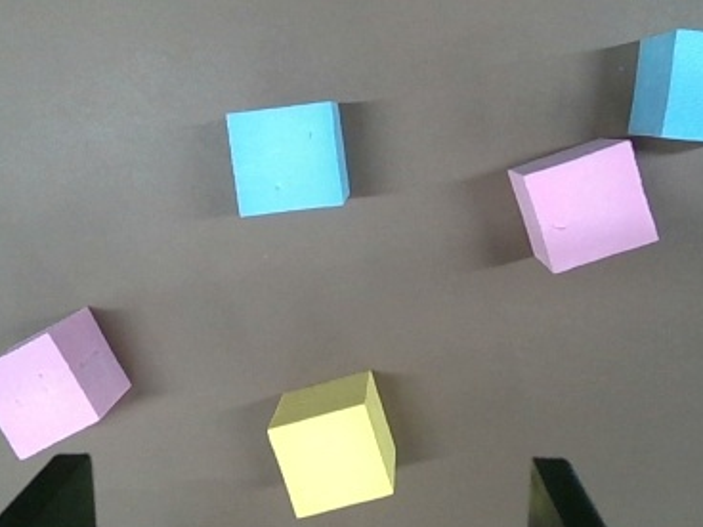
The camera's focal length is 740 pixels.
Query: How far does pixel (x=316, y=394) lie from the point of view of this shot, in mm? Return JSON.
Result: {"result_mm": 488}
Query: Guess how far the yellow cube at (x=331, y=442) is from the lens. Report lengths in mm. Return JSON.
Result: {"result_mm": 449}
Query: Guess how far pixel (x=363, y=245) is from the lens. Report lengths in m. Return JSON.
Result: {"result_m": 0.486}
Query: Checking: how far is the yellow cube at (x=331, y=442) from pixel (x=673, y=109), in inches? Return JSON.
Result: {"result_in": 10.7}
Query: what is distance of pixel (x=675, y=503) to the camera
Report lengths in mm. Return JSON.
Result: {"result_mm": 510}
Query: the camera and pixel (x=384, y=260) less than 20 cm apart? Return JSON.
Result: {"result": false}
